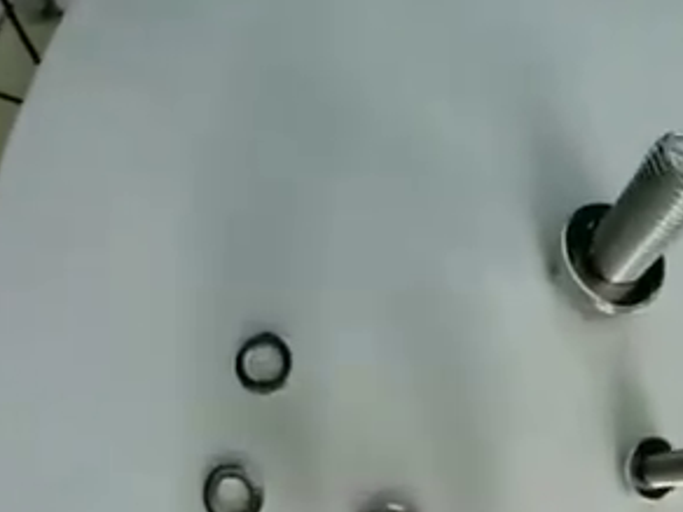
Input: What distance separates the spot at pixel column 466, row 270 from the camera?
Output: About 15.7 cm from the camera.
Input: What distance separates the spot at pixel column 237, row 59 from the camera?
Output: About 21.8 cm from the camera.
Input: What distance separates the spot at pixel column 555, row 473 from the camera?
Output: About 12.4 cm from the camera.
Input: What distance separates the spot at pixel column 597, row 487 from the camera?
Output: About 12.0 cm from the camera.
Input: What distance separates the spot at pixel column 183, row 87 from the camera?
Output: About 21.4 cm from the camera.
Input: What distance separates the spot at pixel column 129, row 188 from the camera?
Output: About 19.1 cm from the camera.
